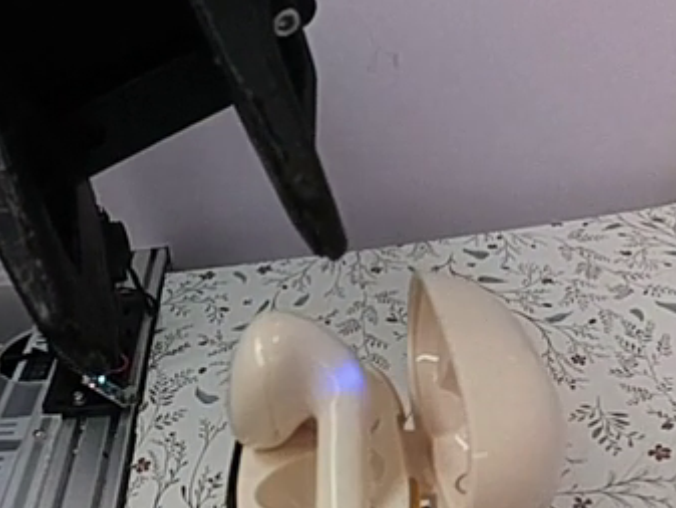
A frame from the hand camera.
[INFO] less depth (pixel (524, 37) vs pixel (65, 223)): pixel (65, 223)
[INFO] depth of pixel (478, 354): 73 mm
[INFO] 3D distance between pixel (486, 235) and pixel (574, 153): 177 mm
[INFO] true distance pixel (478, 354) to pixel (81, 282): 60 mm
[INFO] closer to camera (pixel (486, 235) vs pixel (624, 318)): pixel (624, 318)
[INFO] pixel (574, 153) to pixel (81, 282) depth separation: 742 mm
